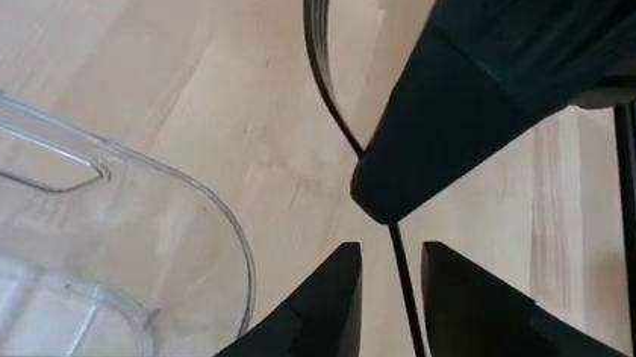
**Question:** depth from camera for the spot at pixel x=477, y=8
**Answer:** 0.088 metres

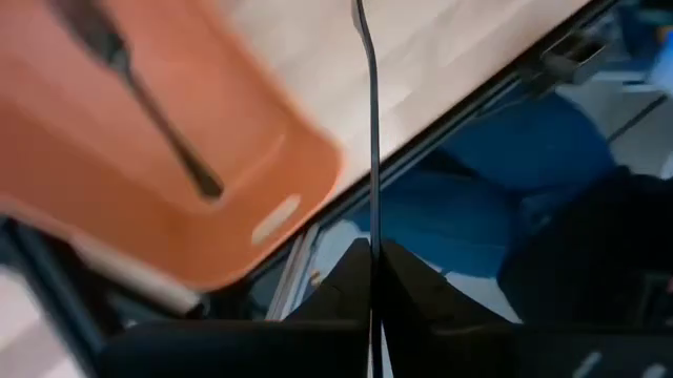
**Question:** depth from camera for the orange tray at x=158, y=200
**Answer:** 0.275 metres

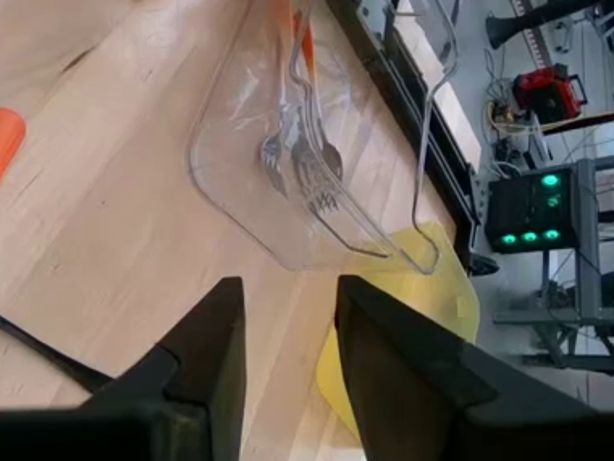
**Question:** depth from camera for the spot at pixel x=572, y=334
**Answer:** 3.584 metres

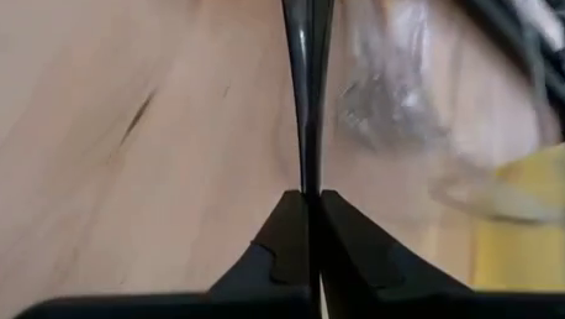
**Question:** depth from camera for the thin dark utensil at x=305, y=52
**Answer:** 0.108 metres

